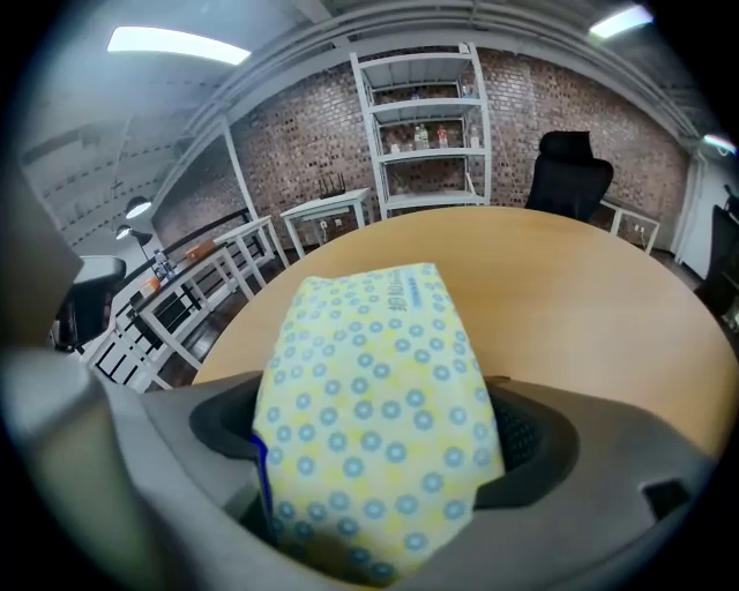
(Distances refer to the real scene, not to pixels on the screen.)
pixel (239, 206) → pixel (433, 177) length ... 3.16 m
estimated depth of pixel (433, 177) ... 1.73 m
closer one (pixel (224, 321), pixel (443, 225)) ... Pixel (443, 225)
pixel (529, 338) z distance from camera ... 0.13 m
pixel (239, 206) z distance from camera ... 2.49 m
